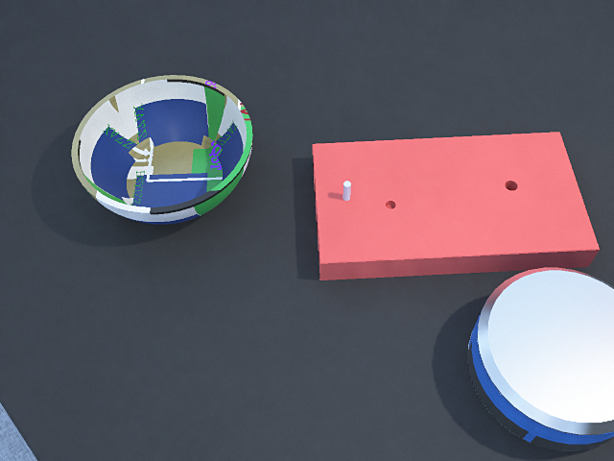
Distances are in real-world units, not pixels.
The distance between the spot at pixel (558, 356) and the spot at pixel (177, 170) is 24.3 centimetres.
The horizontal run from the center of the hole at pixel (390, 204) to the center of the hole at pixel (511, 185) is 7.1 centimetres.
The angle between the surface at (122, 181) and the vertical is 42°.
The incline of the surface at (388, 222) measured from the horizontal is 0°.
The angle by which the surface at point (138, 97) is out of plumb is 16°.
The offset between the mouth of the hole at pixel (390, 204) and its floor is 0.4 centimetres.
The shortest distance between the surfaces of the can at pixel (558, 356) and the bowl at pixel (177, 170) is 14.8 centimetres.
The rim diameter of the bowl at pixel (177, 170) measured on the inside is 9.6 centimetres.
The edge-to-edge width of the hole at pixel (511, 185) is 0.7 centimetres.
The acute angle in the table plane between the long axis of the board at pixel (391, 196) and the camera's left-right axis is 3°.
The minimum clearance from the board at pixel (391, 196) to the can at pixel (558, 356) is 1.6 centimetres.
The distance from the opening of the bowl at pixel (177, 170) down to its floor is 3.6 centimetres.
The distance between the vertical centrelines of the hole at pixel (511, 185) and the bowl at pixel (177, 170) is 20.1 centimetres.
